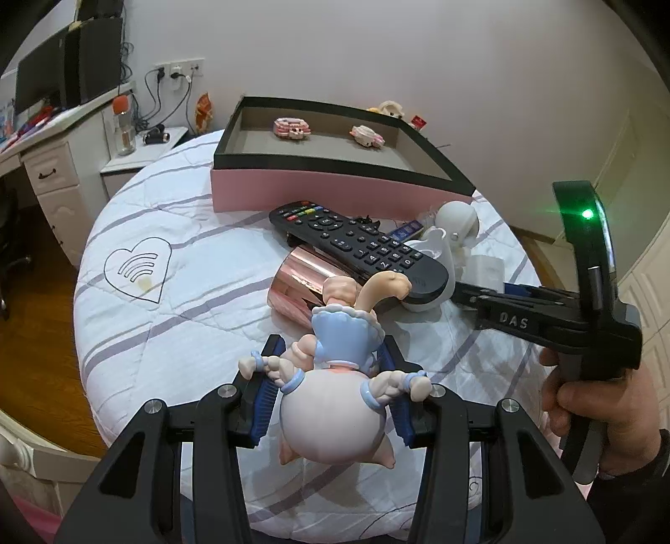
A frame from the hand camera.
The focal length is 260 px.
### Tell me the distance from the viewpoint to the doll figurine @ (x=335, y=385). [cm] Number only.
8.3

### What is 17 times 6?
102

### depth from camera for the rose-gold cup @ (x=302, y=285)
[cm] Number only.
14.5

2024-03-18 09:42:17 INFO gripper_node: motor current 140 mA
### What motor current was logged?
140 mA

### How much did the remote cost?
The photo can't tell

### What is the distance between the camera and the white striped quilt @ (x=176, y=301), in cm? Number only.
15.4

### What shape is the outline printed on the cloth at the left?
A heart

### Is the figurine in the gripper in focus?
Yes, it looks reasonably sharp

